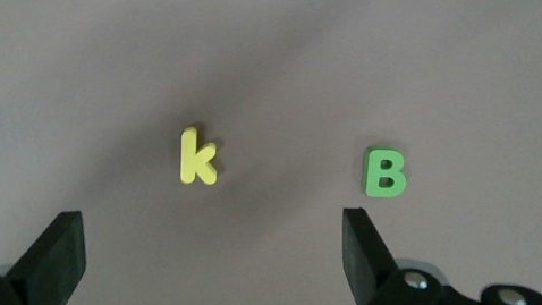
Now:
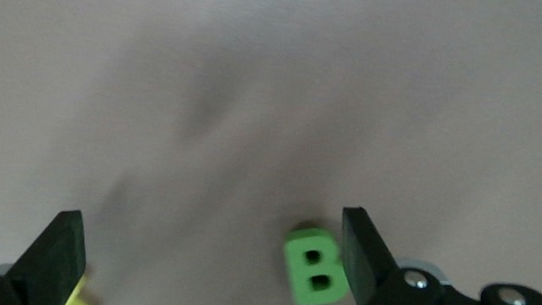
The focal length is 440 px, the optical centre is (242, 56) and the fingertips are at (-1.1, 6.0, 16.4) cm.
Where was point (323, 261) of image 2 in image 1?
[392, 168]
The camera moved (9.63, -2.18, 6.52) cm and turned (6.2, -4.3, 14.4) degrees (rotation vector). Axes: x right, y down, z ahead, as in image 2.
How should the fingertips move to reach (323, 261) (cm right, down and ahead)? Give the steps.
Match in image 1: (392, 168)
Lens distortion: small
With the camera's turn undone = (392, 168) rotated by (-6.2, 4.3, -14.4) degrees = (466, 176)
Shift in x = 466 − 323 = 143 px
Pixels from centre = 466 − 242 = 224 px
Depth = (focal length × move right − pixels from centre × move ahead) / shift = (440 × 9.63 − 224 × 6.52) / 143 = (4237.2 − 1460.48) / 143 = 2776.72 / 143 = 19.4 cm
Right of the camera = (x − centre x) × depth / focal length = (323 − 242) × 19.4 / 440 = 3.6 cm
Down from the camera = (y − centre y) × depth / focal length = (261 − 56) × 19.4 / 440 = 9.0 cm
Offset = (right, down, depth) − fingertips = (3.6, 9.0, 19.4) − (-1.1, 6.0, 16.4) = (4.7, 3.0, 3.0) cm
Between the fingers? no
